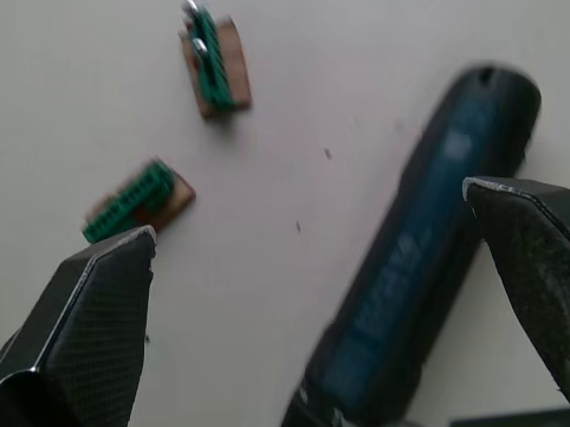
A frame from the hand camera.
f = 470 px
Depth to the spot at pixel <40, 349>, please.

0.062 m

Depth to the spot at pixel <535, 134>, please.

0.187 m

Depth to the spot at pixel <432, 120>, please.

0.174 m

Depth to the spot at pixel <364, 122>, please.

0.195 m

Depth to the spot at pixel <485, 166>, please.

0.160 m

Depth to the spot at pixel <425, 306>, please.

0.156 m

